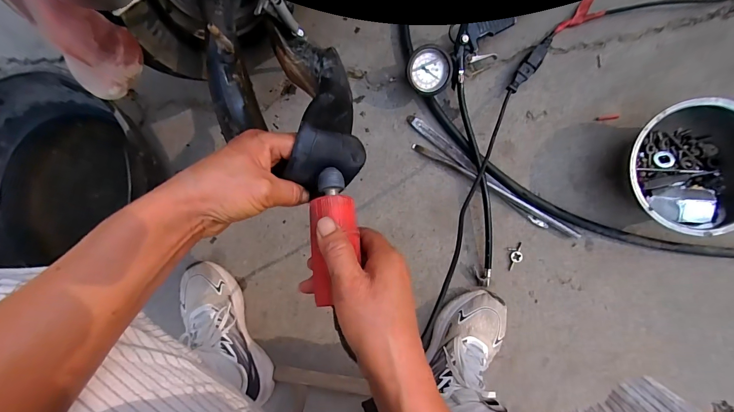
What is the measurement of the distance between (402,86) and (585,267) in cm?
43.0

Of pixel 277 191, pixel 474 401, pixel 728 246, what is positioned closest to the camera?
pixel 277 191

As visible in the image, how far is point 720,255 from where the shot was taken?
499 millimetres

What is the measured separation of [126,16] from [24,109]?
43.0 cm

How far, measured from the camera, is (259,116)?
382mm

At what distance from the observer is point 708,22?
513 millimetres

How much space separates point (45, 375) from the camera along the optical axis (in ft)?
0.67

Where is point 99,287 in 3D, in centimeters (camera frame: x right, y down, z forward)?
(-17.4, 5.3, 21.8)

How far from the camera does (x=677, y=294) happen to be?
1.736ft

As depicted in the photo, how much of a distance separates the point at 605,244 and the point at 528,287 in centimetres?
13.9

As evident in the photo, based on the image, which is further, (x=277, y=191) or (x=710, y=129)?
(x=710, y=129)

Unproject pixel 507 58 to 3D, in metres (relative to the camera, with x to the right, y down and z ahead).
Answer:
(0.236, -0.248, 0.563)

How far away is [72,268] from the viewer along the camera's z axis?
0.22 m

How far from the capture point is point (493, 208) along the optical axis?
1.841 ft

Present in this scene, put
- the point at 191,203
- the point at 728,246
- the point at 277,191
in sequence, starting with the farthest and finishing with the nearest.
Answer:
the point at 728,246, the point at 277,191, the point at 191,203

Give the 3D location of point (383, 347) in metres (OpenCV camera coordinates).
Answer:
(0.011, 0.094, 0.221)

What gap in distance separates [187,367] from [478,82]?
575 mm

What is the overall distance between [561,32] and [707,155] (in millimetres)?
285

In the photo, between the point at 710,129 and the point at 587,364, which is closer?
the point at 710,129

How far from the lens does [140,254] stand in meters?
0.23

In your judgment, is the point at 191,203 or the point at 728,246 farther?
the point at 728,246

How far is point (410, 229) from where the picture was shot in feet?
1.91

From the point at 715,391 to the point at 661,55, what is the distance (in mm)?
539
